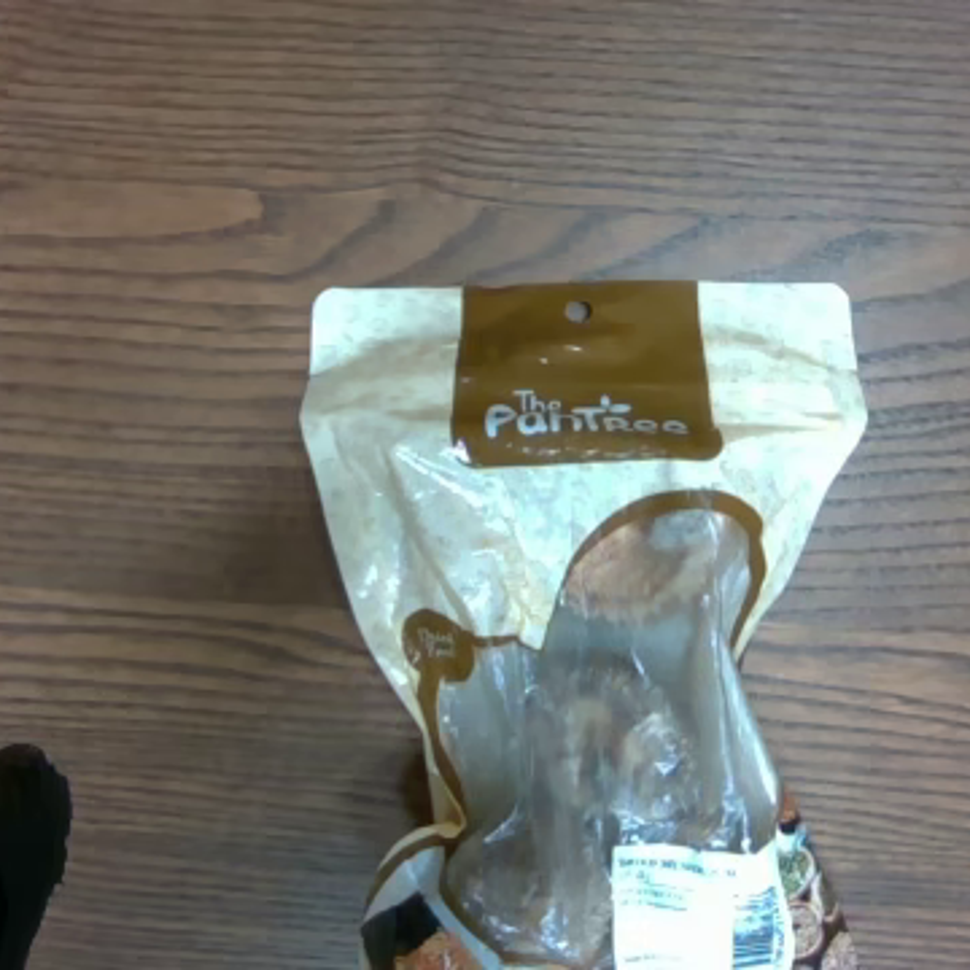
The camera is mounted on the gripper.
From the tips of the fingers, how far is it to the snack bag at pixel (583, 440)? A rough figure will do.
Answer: 14 cm
